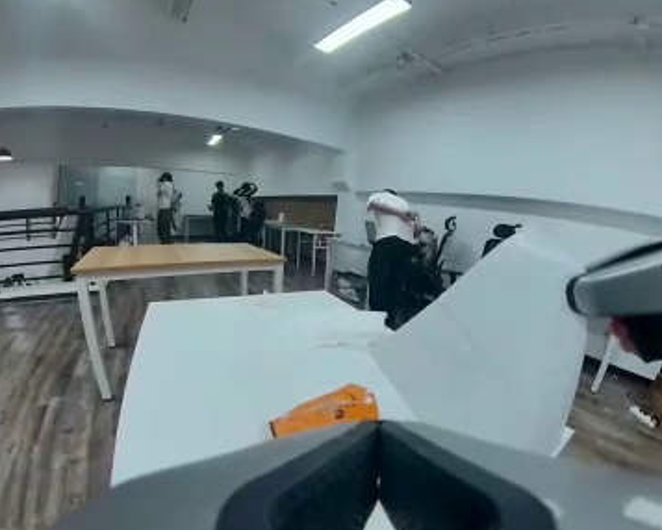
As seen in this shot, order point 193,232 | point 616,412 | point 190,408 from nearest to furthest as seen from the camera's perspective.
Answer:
point 190,408
point 616,412
point 193,232

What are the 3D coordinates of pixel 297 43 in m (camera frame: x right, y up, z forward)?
(-0.499, 2.799, 3.123)

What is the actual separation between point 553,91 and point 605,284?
9.696 feet

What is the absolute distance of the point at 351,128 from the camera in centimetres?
401.9

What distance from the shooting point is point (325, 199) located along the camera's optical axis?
4790mm

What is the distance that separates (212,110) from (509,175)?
3.26 m

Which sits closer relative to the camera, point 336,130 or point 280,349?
point 280,349

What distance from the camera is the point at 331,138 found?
3.89 meters

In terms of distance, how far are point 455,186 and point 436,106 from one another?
100.2 cm

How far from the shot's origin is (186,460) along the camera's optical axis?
0.27m

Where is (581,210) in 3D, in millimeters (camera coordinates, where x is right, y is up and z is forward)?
(2082, 522, 1805)

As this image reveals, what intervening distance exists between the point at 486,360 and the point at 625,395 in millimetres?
2500

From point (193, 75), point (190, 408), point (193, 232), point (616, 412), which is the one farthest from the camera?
point (193, 232)

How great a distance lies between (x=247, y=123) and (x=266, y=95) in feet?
1.44

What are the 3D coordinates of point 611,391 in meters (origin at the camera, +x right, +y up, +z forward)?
(2.043, -0.914, 1.320)

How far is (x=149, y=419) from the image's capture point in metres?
0.33

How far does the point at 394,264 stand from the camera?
2.26m

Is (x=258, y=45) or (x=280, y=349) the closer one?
(x=280, y=349)

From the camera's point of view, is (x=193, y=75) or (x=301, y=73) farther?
(x=301, y=73)

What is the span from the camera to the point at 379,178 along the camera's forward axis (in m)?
3.67

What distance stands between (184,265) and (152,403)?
1.16 m

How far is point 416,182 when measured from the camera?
3187 millimetres

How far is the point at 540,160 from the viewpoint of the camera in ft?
6.63
